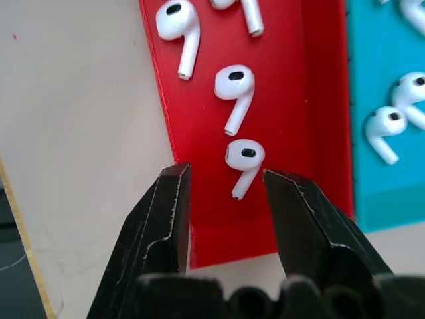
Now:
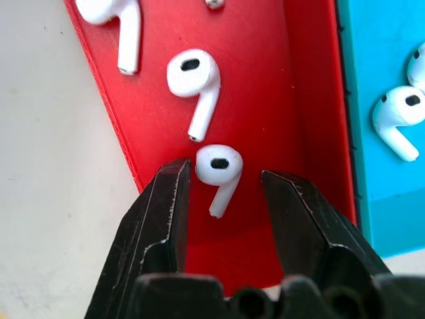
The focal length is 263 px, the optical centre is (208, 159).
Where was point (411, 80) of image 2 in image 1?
[394, 102]
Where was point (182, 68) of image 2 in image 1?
[230, 78]
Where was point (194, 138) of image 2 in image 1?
[229, 132]
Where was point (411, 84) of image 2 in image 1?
[393, 105]
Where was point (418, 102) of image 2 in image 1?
[398, 118]
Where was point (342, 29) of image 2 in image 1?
[350, 60]
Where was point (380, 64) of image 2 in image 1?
[372, 88]
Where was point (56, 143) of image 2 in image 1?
[114, 128]
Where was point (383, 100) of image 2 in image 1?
[373, 115]
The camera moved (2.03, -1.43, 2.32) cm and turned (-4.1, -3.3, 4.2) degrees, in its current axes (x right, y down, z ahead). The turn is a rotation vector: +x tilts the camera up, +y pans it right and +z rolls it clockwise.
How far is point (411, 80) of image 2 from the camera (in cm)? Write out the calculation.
In image 1: (394, 102)
Lens distortion: small
Without the rotation = (394, 102) rotated by (4.1, 3.3, -4.2) degrees = (416, 64)
Disparity in y = 64 - 80 = -16 px
Pixels from centre = 64 - 159 = -95 px
Depth = (focal length · move down - pixels from centre · move ahead) / disparity = (263 · (-1.43) - (-95) · 2.32) / (-16) = (-376.09 - (-220.4)) / (-16) = -155.69 / (-16) = 9.7 cm
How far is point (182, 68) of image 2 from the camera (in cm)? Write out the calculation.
In image 1: (230, 78)
Lens distortion: small
Without the rotation = (230, 78) rotated by (4.1, 3.3, -4.2) degrees = (239, 54)
Disparity in x = 239 - 182 = 57 px
Pixels from centre = 239 - 208 = 31 px
Depth = (focal length · move right - pixels from centre · move ahead) / disparity = (263 · 2.03 - 31 · 2.32) / 57 = (533.89 - 71.92) / 57 = 461.97 / 57 = 8.1 cm
